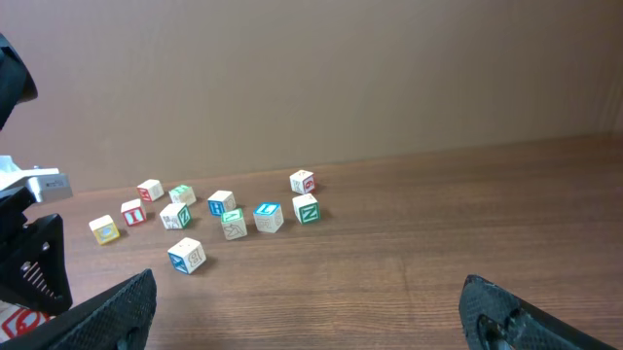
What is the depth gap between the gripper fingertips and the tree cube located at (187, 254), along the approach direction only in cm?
23.5
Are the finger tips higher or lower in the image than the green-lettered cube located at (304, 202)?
lower
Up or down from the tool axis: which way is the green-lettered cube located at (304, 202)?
down
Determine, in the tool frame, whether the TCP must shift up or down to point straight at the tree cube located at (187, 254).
down
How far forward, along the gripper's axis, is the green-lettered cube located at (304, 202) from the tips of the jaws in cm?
32.4
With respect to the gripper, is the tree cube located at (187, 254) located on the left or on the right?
left
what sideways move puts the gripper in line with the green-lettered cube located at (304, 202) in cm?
0.9 left
